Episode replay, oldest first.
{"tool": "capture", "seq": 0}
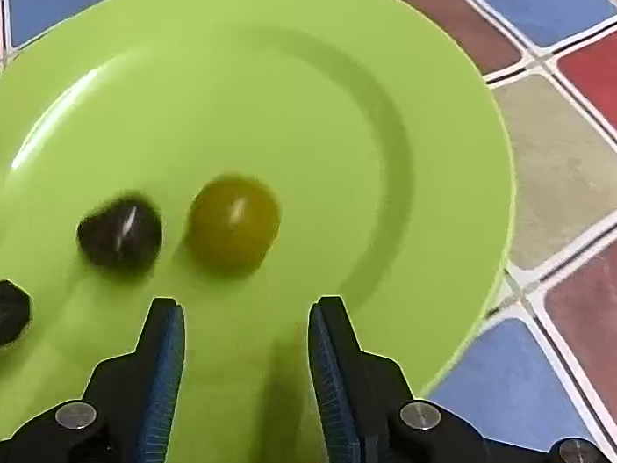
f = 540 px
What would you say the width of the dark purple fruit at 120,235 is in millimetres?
27 millimeters wide.

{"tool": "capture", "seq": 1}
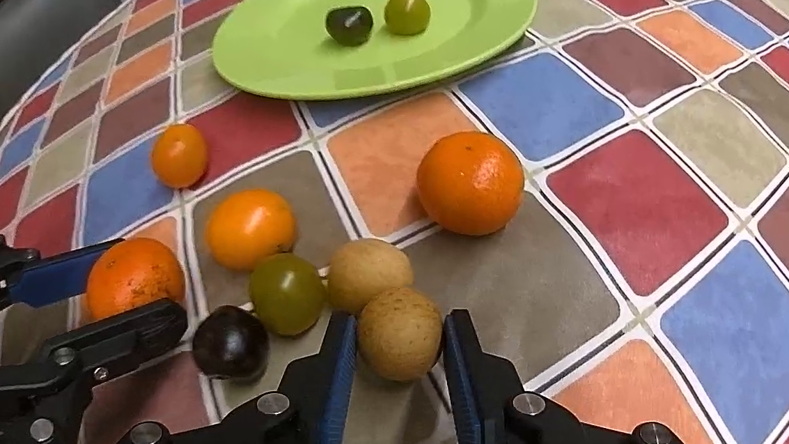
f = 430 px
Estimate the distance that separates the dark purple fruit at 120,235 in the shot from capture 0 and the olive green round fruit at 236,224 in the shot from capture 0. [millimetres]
That's roughly 36 millimeters.

